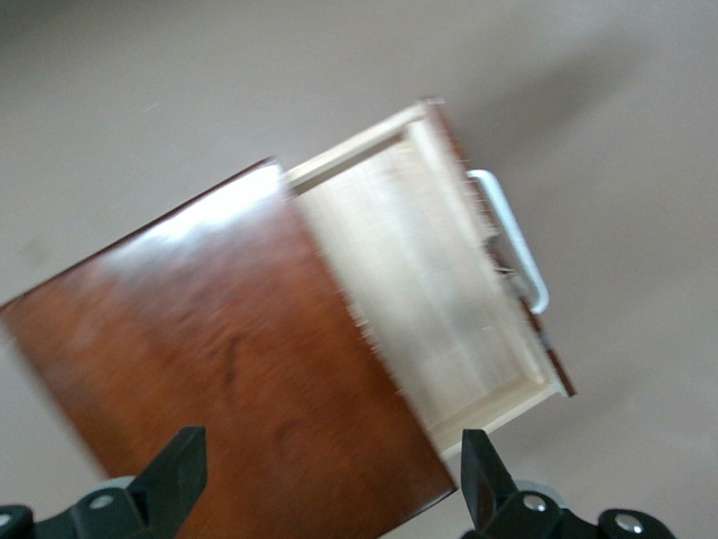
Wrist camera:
What is the forward (approach-axis) distance from the jaw tips to the handle at (485,179)? Roughly is fine. Spell it out.
Answer: twenty-seven centimetres
Move the jaws to point at the handle at (485,179): how far each way? Roughly is fine. Spell it out.
Answer: right thirteen centimetres, then up thirteen centimetres
